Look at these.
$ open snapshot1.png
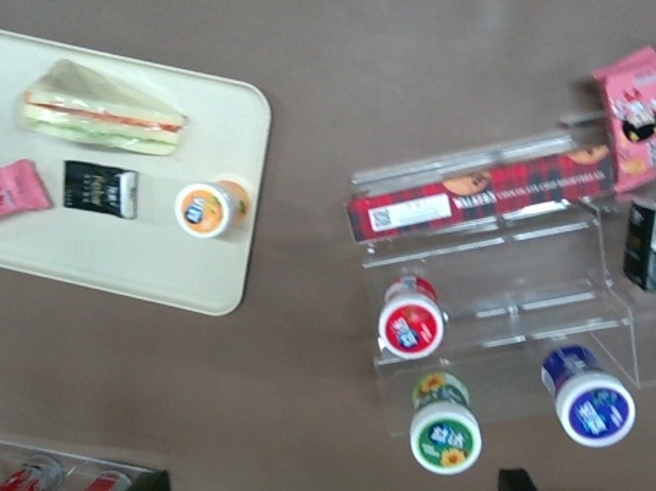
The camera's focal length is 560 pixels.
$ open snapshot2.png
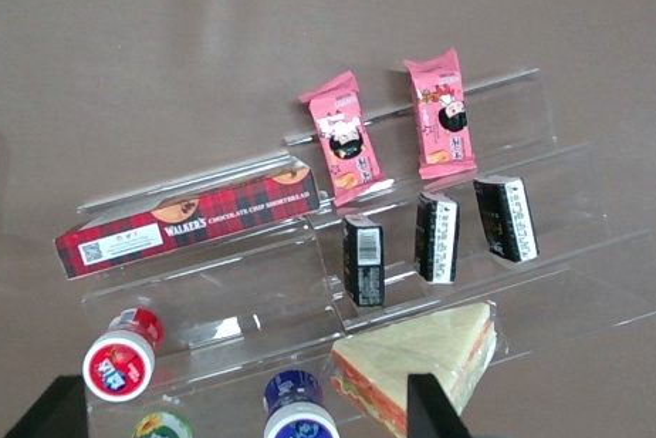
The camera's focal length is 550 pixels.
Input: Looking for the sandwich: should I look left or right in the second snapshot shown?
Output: Right.
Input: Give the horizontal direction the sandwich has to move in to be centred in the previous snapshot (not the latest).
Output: Right.
